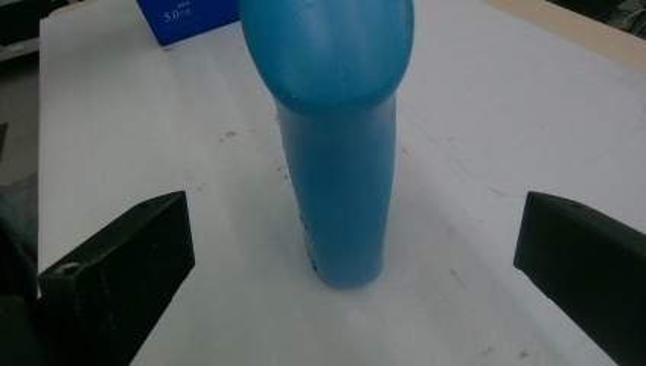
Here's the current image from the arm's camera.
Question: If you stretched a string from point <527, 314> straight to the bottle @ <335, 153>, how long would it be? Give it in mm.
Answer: Approx. 154 mm

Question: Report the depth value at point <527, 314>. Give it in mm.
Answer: Approx. 181 mm

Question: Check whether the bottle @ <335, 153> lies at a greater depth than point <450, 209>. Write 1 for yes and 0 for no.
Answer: 0

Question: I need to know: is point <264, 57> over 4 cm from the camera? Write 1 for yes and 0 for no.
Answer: 1

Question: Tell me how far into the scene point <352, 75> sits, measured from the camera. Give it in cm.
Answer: Approx. 8.8 cm

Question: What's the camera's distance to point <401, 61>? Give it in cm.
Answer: Approx. 9.2 cm

